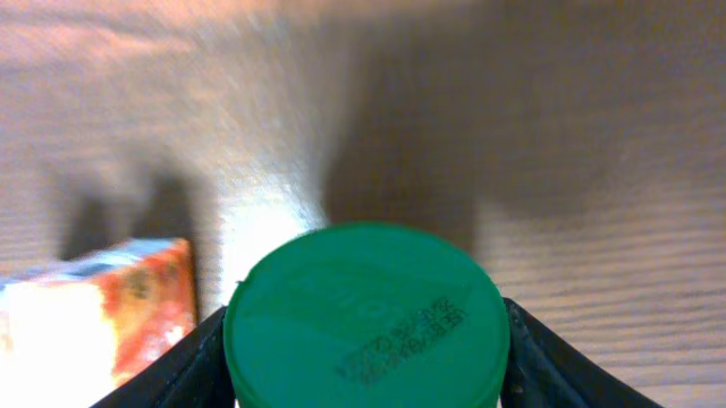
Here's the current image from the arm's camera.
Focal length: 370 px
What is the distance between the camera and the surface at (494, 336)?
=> 7.5 cm
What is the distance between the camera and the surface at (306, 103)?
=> 13.9 cm
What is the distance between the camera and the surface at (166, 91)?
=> 14.2 cm
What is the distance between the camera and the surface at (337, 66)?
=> 13.6 cm
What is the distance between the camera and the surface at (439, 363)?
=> 7.1 cm
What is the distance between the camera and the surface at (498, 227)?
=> 14.1 cm
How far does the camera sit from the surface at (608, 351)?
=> 14.6 cm
